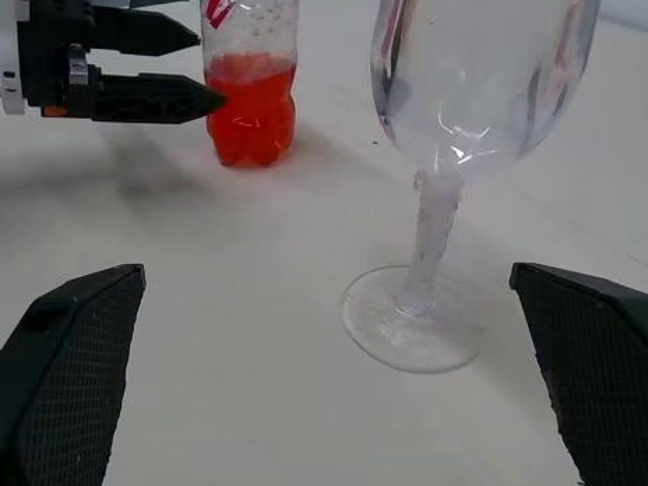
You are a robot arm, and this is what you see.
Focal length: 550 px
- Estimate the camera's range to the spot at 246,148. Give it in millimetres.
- Looks like 359 mm.
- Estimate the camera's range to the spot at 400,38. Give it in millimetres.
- Looks like 170 mm.
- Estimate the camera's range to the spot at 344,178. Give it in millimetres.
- Looks like 363 mm.
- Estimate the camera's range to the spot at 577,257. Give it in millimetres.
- Looks like 312 mm.
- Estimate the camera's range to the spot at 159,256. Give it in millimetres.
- Looks like 287 mm.
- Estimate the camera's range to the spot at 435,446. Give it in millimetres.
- Looks like 212 mm.
